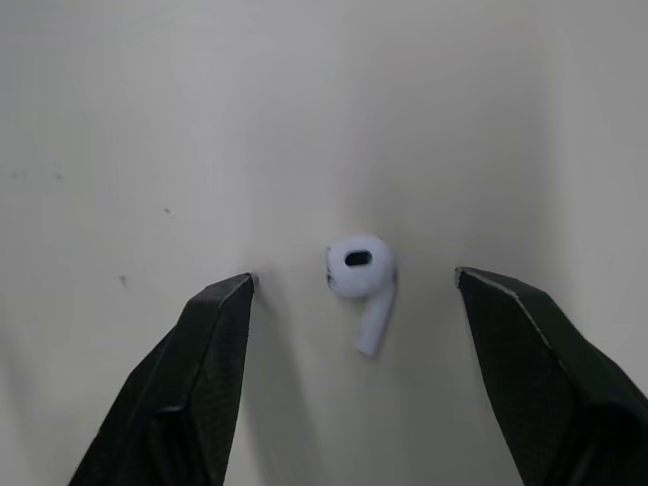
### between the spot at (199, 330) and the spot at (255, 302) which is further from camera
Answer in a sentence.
My answer is the spot at (255, 302).

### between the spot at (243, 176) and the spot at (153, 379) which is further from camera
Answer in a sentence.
My answer is the spot at (243, 176).

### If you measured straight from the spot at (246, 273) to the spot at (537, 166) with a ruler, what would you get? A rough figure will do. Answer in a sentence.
My estimate is 80 mm.

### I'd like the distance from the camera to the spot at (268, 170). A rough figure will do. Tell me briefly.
About 102 mm.

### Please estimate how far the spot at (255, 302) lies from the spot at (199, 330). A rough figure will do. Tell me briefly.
roughly 36 mm

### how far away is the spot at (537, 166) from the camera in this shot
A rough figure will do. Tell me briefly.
Around 100 mm.

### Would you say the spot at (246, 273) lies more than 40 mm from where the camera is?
Yes.

